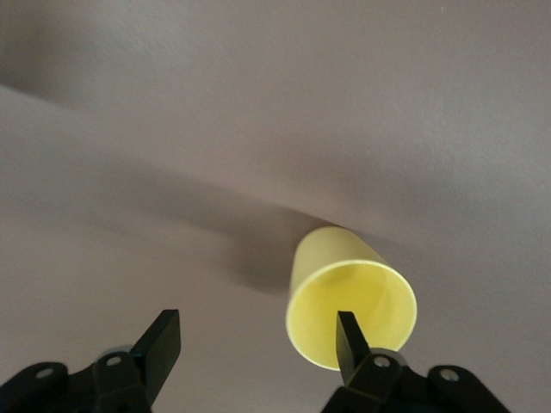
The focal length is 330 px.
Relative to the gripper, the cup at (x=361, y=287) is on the right.
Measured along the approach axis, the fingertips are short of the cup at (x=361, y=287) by 91 mm.
